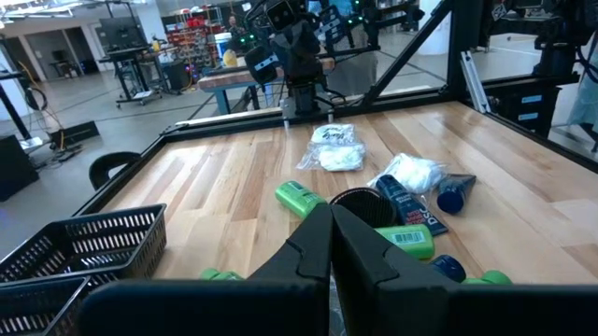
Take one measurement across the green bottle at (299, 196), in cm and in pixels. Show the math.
True size ~ 3.7 cm
Edges: (291, 210), (306, 188)
Apparent size = sqrt((306 - 291)**2 + (210 - 188)**2) = 27 px
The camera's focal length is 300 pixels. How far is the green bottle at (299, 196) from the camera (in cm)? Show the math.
Depth = focal length * true size / apparent size = 300 * 3.7 / 27 = 41.1 cm
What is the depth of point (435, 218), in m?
0.348
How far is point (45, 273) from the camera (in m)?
0.355
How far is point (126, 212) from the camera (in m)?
0.379
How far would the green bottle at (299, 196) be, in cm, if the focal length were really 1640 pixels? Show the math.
Depth = focal length * true size / apparent size = 1640 * 3.7 / 27 = 224.7 cm
